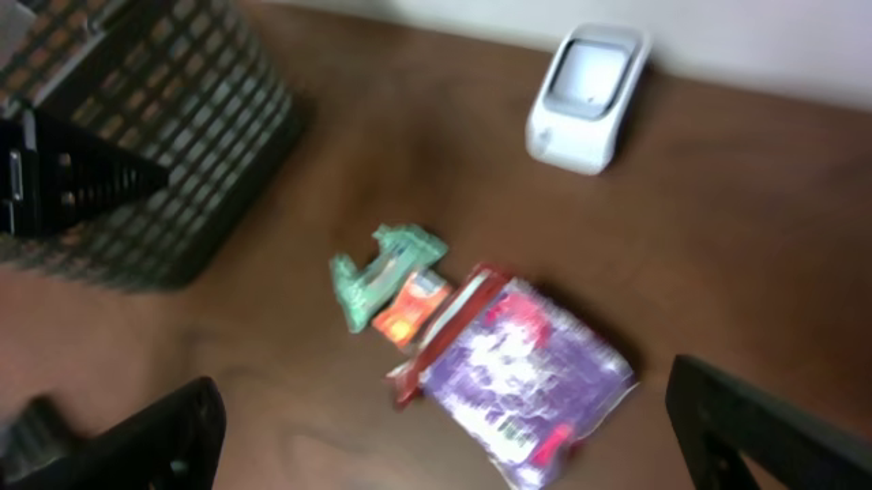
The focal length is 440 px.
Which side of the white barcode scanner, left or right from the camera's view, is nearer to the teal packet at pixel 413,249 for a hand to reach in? left
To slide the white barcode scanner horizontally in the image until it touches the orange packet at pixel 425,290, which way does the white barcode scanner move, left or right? left
